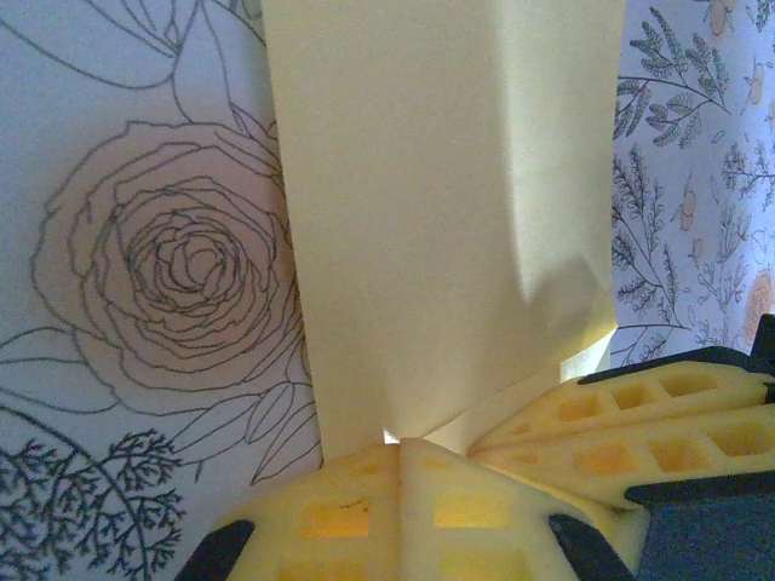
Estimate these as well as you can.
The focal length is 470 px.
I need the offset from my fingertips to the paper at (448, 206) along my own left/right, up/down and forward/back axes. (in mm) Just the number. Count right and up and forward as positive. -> [9, 46, 21]
